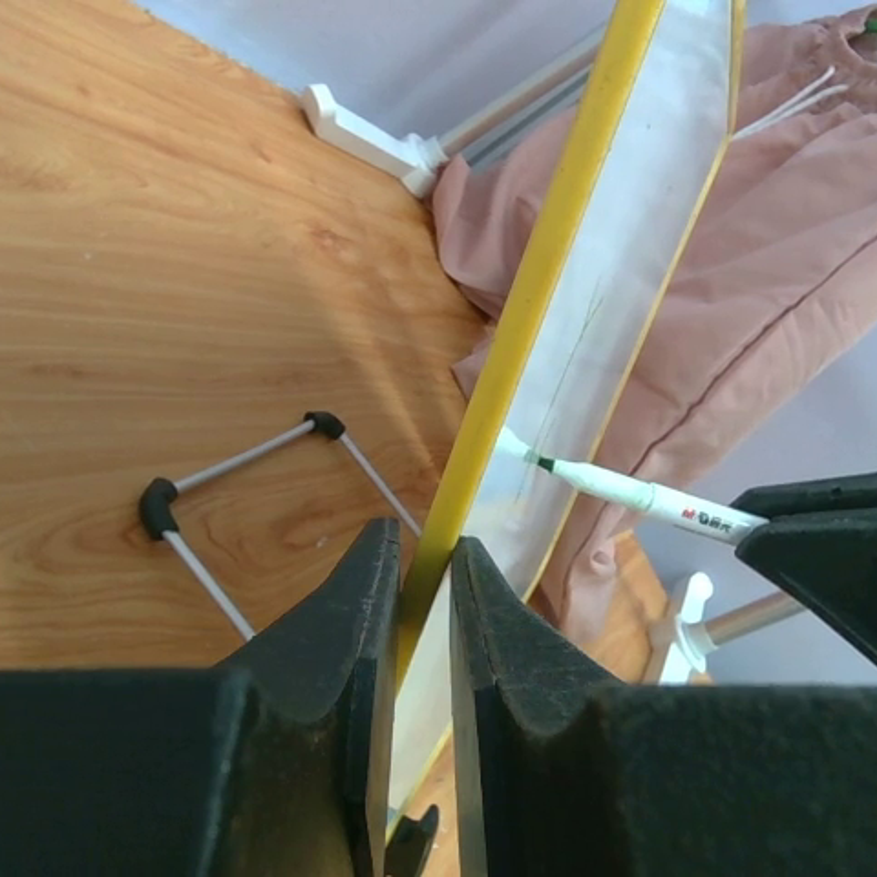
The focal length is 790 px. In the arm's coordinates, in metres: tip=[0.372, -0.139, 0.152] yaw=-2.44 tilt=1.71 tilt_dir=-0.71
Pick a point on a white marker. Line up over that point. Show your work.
White marker: at (664, 503)
Where the gripper would land: (424, 545)
Error right in the image ≈ 0.073 m
Error up in the image ≈ 0.057 m
Image right, in the arm's axes = (cos(yaw), sin(yaw)) = (cos(-2.44), sin(-2.44)) = (-0.764, -0.645)
Image up, in the arm's axes = (-sin(yaw), cos(yaw)) = (0.645, -0.764)
Move = error right × image right + error up × image up = 0.073 × (-0.764, -0.645) + 0.057 × (0.645, -0.764) = (-0.019, -0.091) m
Target = tip + move = (0.372, -0.139) + (-0.019, -0.091) = (0.353, -0.230) m
Distance to move = √((-0.019)² + (-0.091)²) = 0.093 m
Lined up to begin with (within 0.02 m)? 0.093 ≥ 0.02, so no
